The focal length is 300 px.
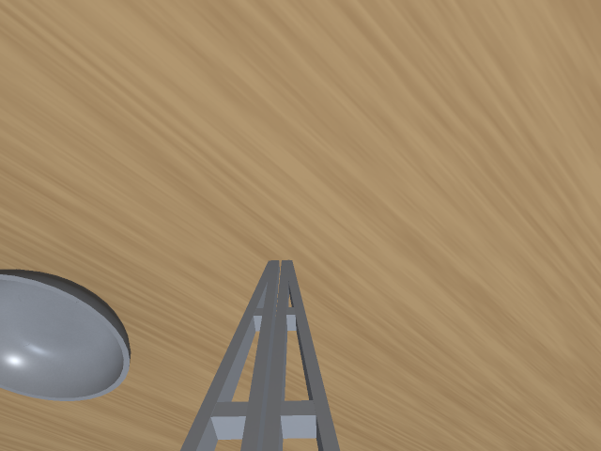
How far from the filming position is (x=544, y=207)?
13.9 centimetres

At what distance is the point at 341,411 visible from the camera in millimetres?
218

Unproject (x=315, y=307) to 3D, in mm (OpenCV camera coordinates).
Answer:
(8, 47, 168)

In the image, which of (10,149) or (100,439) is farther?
(100,439)

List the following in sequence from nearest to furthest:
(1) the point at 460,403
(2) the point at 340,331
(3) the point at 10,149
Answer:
(3) the point at 10,149 → (2) the point at 340,331 → (1) the point at 460,403

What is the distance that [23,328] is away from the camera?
0.167 m

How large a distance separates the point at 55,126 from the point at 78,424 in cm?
22.6

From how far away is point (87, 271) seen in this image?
15.4 centimetres

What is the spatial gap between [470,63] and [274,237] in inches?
4.20

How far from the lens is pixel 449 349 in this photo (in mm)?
186

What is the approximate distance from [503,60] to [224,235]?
0.135m

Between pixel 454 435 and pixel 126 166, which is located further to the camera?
pixel 454 435

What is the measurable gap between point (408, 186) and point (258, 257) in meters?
0.080

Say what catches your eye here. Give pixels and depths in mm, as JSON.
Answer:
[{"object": "bowl", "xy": [58, 338], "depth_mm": 172}]

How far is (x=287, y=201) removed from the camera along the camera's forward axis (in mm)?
136

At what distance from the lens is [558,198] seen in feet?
0.449

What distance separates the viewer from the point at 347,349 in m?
0.185

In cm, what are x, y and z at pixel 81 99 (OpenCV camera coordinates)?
(-8.5, -4.9, 11.4)
